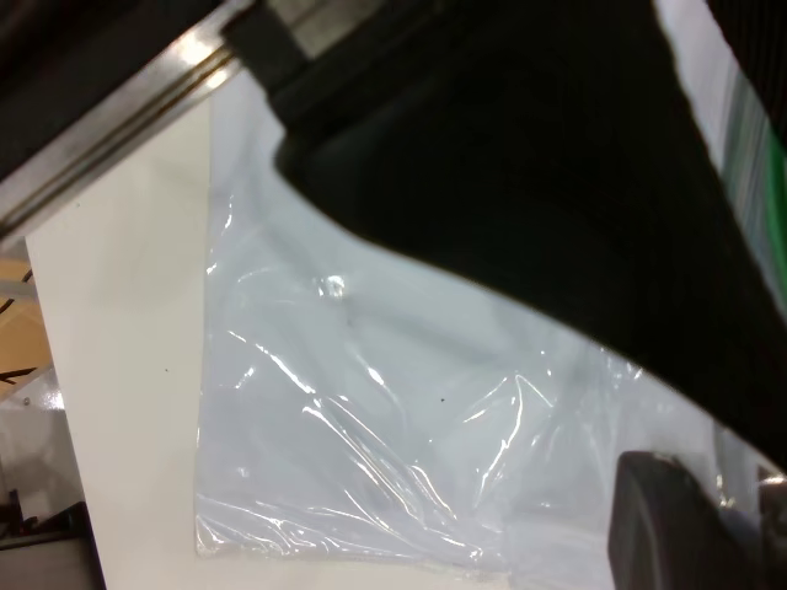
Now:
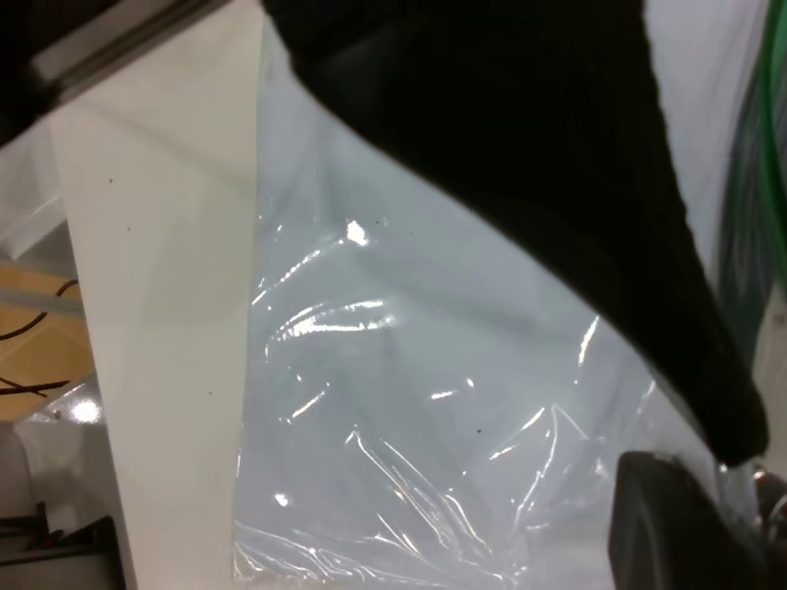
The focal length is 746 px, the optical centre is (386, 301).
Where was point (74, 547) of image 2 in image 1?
[50, 533]
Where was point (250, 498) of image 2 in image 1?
[211, 471]
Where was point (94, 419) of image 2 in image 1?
[61, 406]
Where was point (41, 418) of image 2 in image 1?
[10, 405]
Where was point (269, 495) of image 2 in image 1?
[230, 468]
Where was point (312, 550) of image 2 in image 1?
[276, 521]
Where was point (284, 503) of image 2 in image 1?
[246, 475]
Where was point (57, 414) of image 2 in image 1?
[26, 401]
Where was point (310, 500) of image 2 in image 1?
[270, 470]
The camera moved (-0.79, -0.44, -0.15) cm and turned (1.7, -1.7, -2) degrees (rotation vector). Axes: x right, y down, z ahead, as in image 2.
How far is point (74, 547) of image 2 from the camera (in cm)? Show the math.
Match in image 1: (50, 533)
Lens distortion: small
Corrected for the turn = (50, 533) rotated by (-1.7, 1.7, 2) degrees = (65, 543)
Parallax in x = 65 - 74 = -9 px, too small to triangulate
Depth by eye ≈ 68.5 cm
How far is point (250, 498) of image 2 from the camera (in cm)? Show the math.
Match in image 1: (211, 471)
Lens distortion: small
Corrected for the turn = (211, 471) rotated by (-1.7, 1.7, 2) degrees = (227, 487)
Parallax in x = 227 - 250 = -23 px
Pixels from centre = 227 - 386 = -159 px
Depth = (focal length * move right - pixels from centre * move ahead) / parallax = (746 * (-0.79) - (-159) * (-0.15)) / (-23) = (-589.34 - 23.85) / (-23) = -613.19 / (-23) = 26.7 cm
